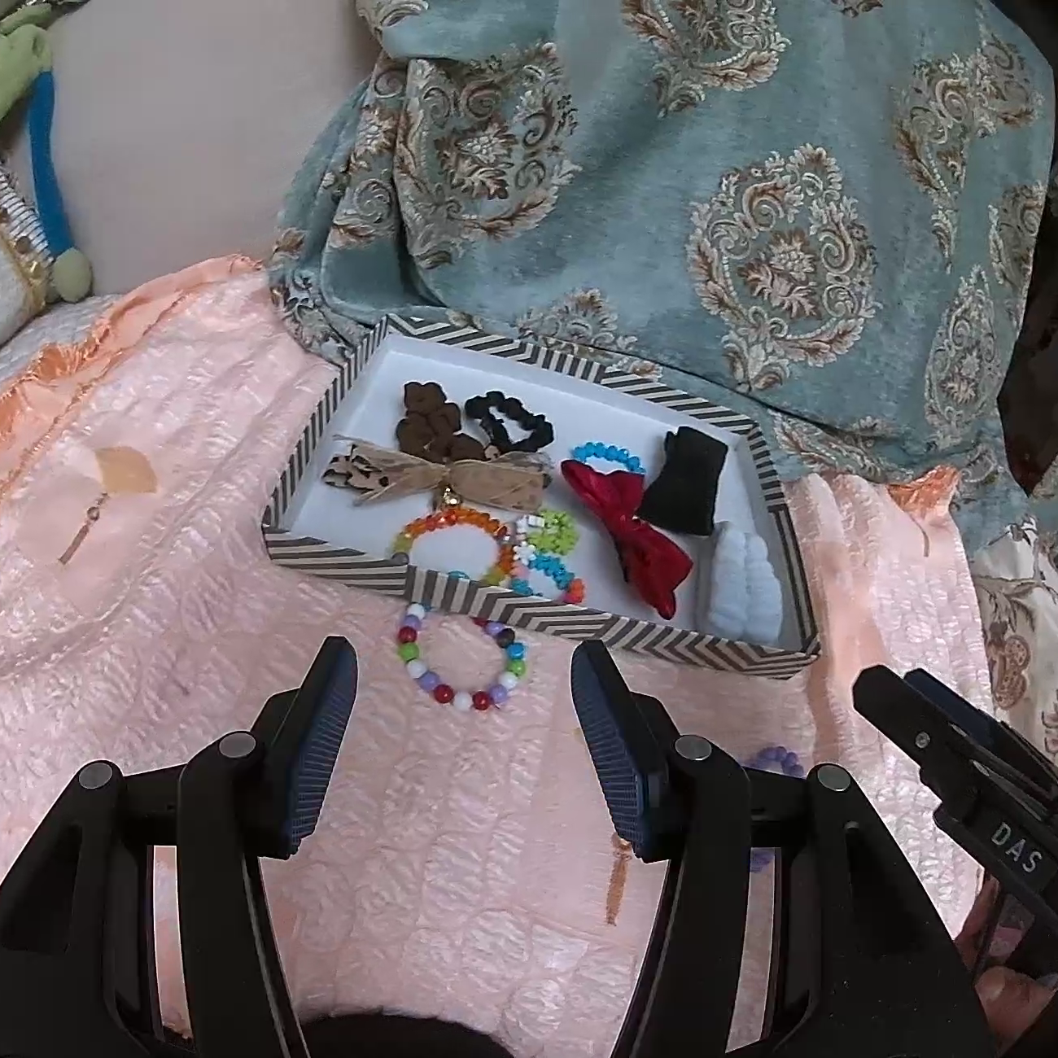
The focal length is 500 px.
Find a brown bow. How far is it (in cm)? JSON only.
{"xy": [510, 483], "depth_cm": 30.1}
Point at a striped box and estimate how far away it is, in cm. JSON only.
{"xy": [352, 567], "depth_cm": 24.8}
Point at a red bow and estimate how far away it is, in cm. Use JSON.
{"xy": [655, 567], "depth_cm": 28.3}
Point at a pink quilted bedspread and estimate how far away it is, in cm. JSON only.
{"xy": [465, 883], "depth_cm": 18.2}
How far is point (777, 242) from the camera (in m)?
0.339
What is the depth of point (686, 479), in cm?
32.5
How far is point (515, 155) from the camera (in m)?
0.353
